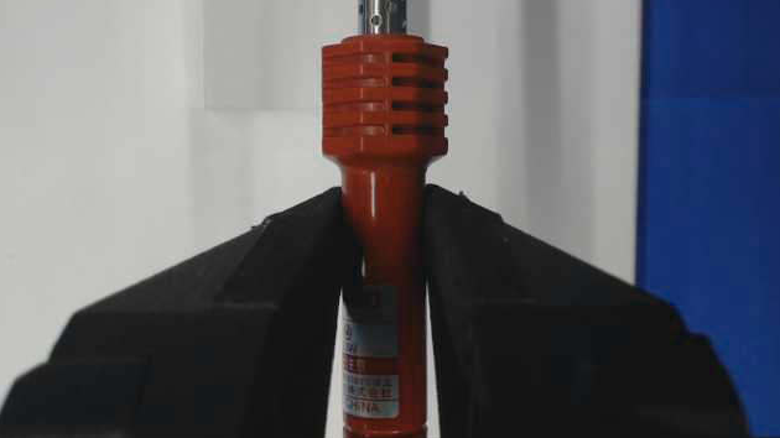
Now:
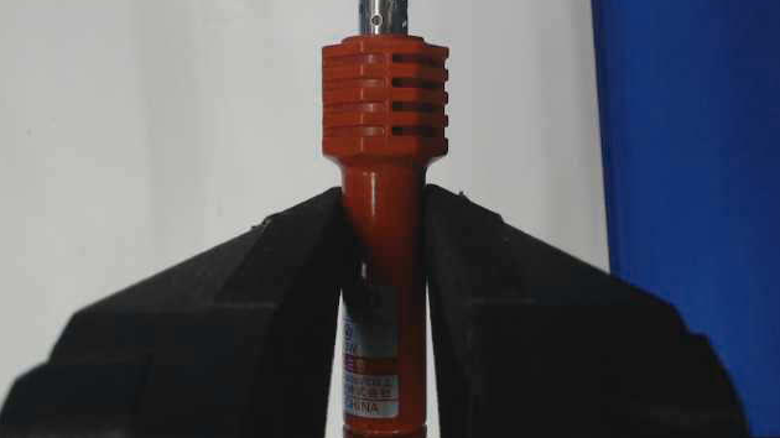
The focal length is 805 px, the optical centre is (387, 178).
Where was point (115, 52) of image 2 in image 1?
[92, 182]
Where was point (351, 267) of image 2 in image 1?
moved
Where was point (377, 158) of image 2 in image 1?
moved
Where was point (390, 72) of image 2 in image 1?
moved
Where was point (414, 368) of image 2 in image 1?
on the gripper
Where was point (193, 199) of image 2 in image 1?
hidden
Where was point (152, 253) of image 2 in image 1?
hidden
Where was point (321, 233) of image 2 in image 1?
on the gripper
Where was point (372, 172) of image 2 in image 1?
moved
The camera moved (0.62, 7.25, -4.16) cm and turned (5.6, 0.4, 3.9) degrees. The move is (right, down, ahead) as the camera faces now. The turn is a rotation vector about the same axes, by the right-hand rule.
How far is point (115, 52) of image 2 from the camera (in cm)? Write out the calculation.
Match in image 1: (92, 182)
Lens distortion: small
Corrected for the turn = (92, 182) rotated by (-5.6, -0.4, -3.9) degrees = (87, 282)
Disparity in y = 282 - 52 = 230 px
Pixels from centre = 282 - 178 = 104 px
Depth = (focal length * move down - pixels from centre * move ahead) / disparity = (805 * 7.25 - 104 * (-4.16)) / 230 = (5836.25 - (-432.64)) / 230 = 6268.89 / 230 = 27.3 cm
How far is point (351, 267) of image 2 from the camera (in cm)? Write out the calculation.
Match in image 1: it moved, so can't triangulate
Estimated depth: about 15.3 cm
